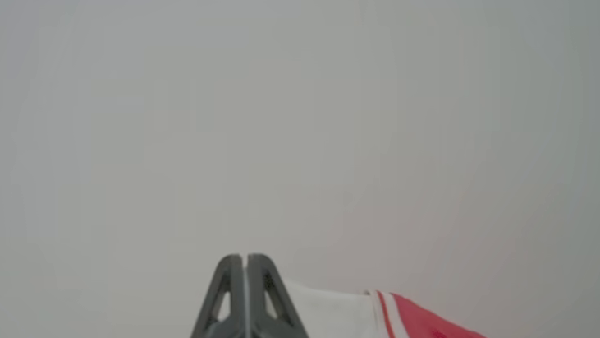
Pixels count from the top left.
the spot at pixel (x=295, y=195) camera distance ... 36.4 centimetres
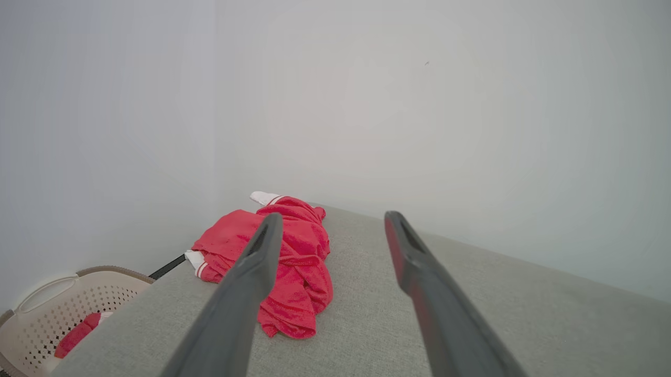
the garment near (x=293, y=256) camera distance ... 29.0 centimetres
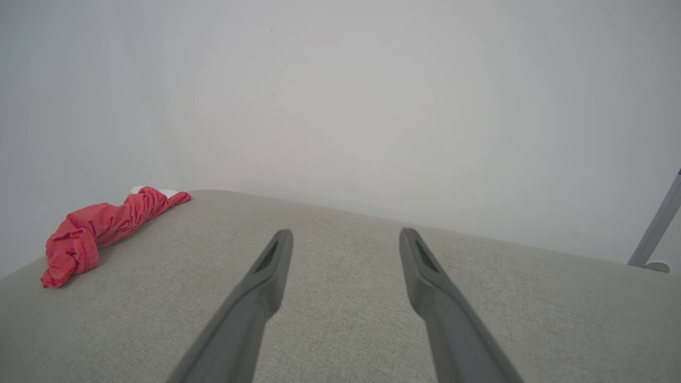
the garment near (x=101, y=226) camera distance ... 40.6 centimetres
